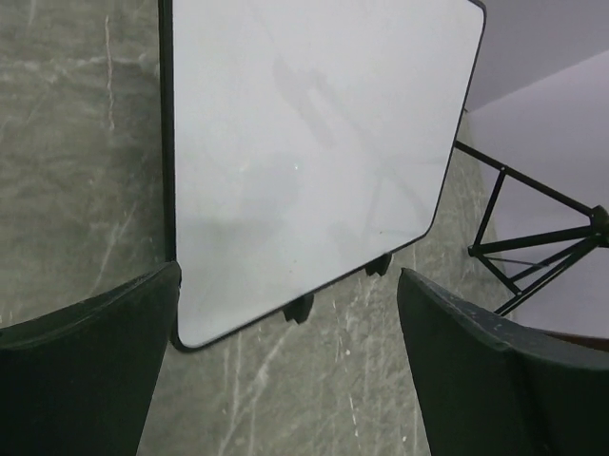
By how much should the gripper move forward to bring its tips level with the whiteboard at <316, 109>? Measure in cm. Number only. 16.9
